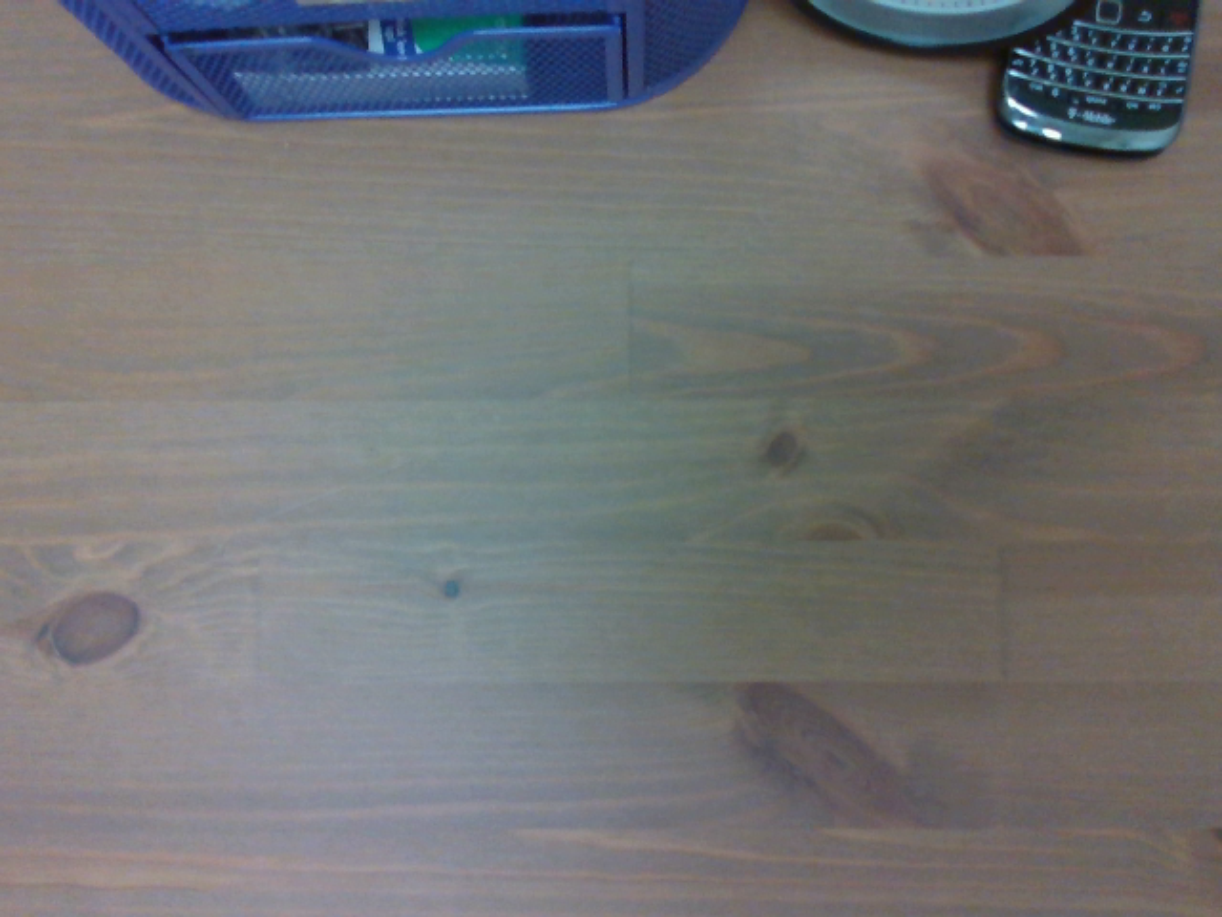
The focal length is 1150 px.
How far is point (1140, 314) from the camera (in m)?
0.333
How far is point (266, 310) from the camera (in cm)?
33.8
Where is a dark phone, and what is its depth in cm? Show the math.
Position in the image: (1102, 79)
Edge pixels: (1005, 61), (1189, 80)
Span in the image = sqrt((1189 - 1005)^2 + (80 - 61)^2) = 185 px
Actual span: about 5.1 cm
Depth = focal length * actual span / span in the image = 1150 * 5.1 / 185 = 31.7 cm
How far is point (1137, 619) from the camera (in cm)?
32.6
